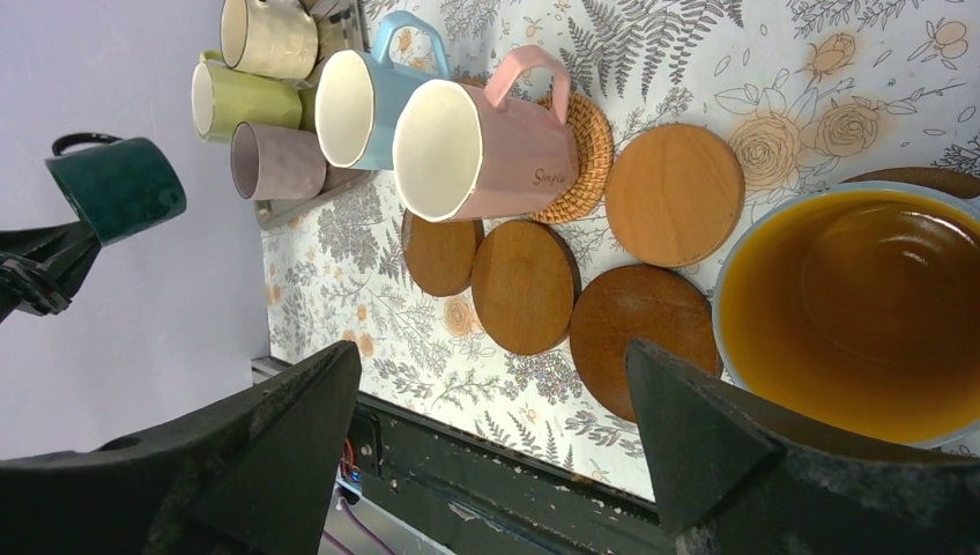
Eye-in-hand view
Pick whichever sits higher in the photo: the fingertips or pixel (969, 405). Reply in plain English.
The fingertips are higher in the photo.
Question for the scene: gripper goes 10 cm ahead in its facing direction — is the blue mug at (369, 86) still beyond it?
Yes
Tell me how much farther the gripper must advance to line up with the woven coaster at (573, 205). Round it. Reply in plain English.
The gripper's remaining advance to be level with the woven coaster at (573, 205) is 20 cm.
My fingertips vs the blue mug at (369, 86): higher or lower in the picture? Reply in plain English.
The fingertips are lower in the picture.
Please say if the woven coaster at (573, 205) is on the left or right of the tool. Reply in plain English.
The woven coaster at (573, 205) lies to the gripper's right.
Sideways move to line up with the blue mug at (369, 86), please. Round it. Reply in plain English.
Measured sideways from the fingers, the position of the blue mug at (369, 86) is 9 cm left.
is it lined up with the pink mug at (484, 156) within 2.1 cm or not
No
